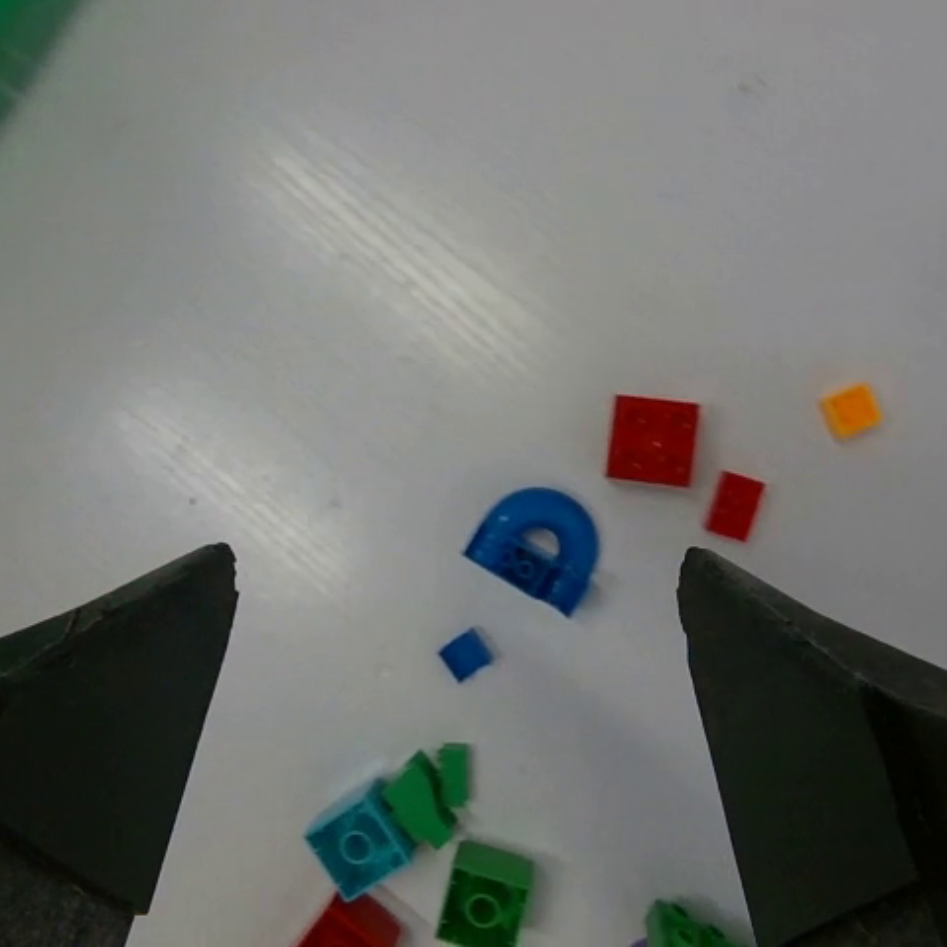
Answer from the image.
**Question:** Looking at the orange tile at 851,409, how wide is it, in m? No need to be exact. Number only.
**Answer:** 0.02

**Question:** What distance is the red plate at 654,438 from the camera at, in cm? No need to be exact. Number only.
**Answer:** 29

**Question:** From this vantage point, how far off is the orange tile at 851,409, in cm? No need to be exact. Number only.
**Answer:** 29

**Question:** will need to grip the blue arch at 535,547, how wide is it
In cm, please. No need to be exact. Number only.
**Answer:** 5

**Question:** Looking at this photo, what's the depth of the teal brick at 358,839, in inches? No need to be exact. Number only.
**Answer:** 12

